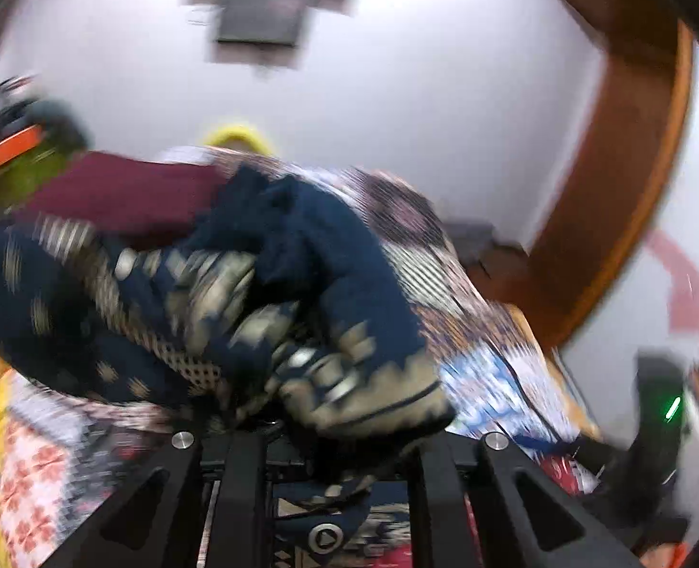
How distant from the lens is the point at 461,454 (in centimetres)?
6.6

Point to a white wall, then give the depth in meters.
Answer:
(388, 83), 1.112 meters

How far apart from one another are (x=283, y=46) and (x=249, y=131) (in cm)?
42.5

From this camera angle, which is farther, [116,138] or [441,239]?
[116,138]

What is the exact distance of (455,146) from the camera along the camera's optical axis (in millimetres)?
1394

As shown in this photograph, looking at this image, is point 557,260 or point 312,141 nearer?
point 312,141

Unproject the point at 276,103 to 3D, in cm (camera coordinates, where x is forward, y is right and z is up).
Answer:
(108.4, -31.5, 79.4)

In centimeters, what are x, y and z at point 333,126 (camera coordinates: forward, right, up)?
(121.4, -7.0, 72.9)

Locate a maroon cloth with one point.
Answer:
(130, 193)

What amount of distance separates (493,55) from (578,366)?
1566 mm

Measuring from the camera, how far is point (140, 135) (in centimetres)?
97.7

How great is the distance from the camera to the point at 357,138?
127.8 cm

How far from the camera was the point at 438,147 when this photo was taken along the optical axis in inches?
54.45

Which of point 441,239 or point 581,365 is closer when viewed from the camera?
point 441,239

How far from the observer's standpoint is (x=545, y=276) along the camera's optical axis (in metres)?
1.829

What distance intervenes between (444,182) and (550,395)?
148.7 centimetres

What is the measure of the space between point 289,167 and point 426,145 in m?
1.038

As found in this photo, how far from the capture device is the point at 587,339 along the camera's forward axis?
36.91 inches

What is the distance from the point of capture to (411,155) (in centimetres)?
139.1
